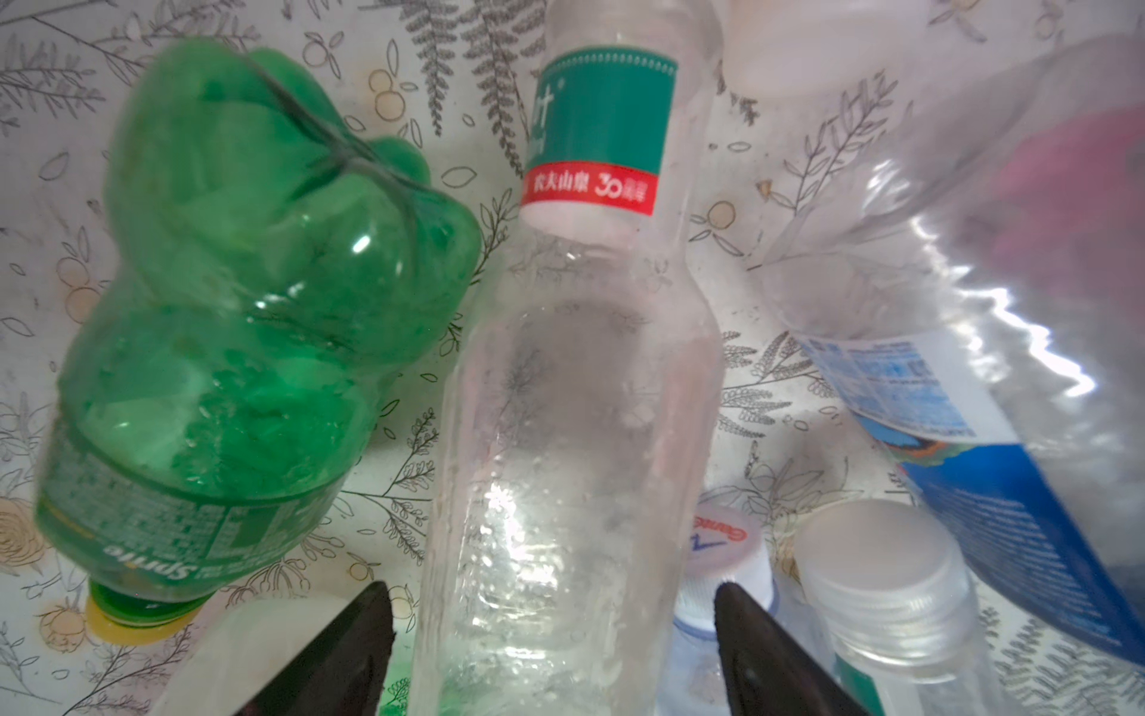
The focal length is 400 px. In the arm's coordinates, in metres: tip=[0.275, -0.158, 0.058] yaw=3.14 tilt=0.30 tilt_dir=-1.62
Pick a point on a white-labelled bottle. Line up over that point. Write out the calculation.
White-labelled bottle: at (884, 575)
Spot straight below the gripper: (550, 500)
Offset right in the picture ~ 0.091 m
Offset up in the picture ~ -0.003 m
Picture right, in the arm's axes = (cos(yaw), sin(yaw)) = (cos(3.14), sin(3.14)) = (-1.000, 0.002)
Picture up, in the arm's axes = (-sin(yaw), cos(yaw)) = (-0.002, -1.000)
Move = offset right * picture right + offset up * picture up = 0.091 * (-1.000, 0.002) + (-0.003) * (-0.002, -1.000) = (-0.091, 0.003) m
New position = tip + move = (0.275, -0.158) + (-0.091, 0.003) = (0.184, -0.155) m
Length of the move = sqrt((-0.091)**2 + 0.003**2) = 0.091 m
Lined up before moving (within 0.02 m)? 0.091 >= 0.02, so no
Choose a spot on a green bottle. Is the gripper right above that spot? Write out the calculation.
Green bottle: at (300, 257)
Spot straight below the gripper: (550, 500)
Offset right in the picture ~ -0.043 m
Offset up in the picture ~ 0.073 m
Picture right, in the arm's axes = (cos(yaw), sin(yaw)) = (cos(3.14), sin(3.14)) = (-1.000, 0.002)
Picture up, in the arm's axes = (-sin(yaw), cos(yaw)) = (-0.002, -1.000)
Move = offset right * picture right + offset up * picture up = -0.043 * (-1.000, 0.002) + 0.073 * (-0.002, -1.000) = (0.043, -0.073) m
New position = tip + move = (0.275, -0.158) + (0.043, -0.073) = (0.318, -0.231) m
Length of the move = sqrt(0.043**2 + (-0.073)**2) = 0.085 m
Lined up (within 0.02 m)? 0.085 >= 0.02, so no
